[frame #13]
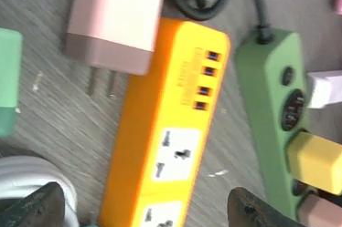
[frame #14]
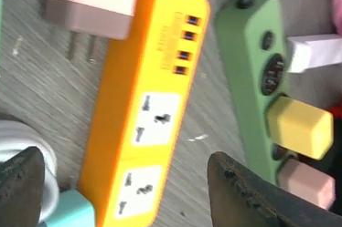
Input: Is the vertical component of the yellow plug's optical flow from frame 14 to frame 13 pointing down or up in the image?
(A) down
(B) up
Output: A
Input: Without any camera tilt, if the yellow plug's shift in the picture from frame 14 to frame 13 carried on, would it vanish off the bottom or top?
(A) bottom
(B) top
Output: A
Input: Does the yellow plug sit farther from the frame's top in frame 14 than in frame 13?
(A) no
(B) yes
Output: A
